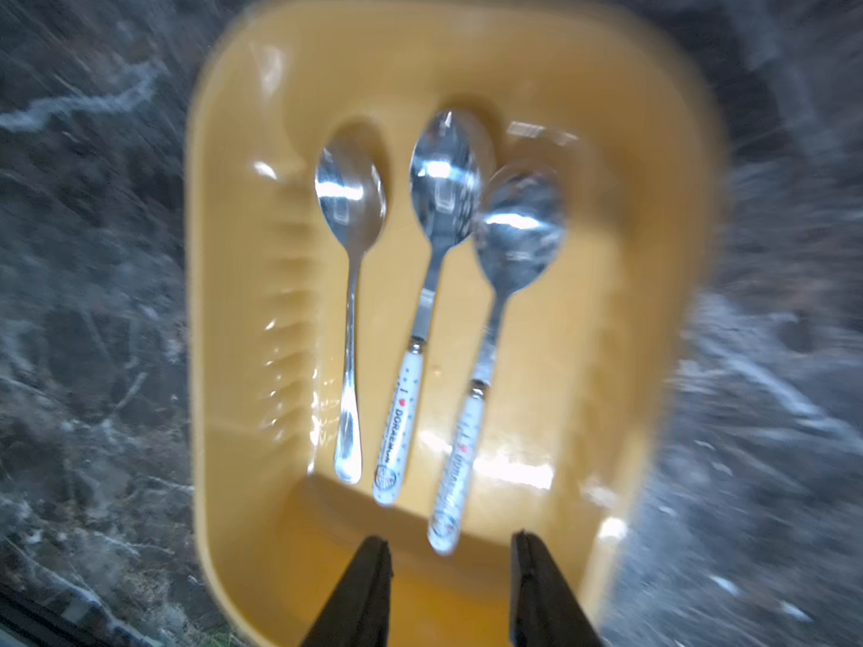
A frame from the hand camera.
Please say if the yellow storage box at 623,326 is on the left or right of the tool. Tell me briefly.
Hmm, right.
On which side, left or right, of the fingers is the all-metal spoon at 350,326? Tell me briefly.
The all-metal spoon at 350,326? left.
What's the forward offset of the yellow storage box at 623,326 from the fingertips along the tool axis? A rough figure will do. Tell me briefly.
The yellow storage box at 623,326 is 0.08 metres ahead.
How far to go forward till I'm level with the all-metal spoon at 350,326? A rough figure will do. Tell me briefly.
Close to 0.12 metres.
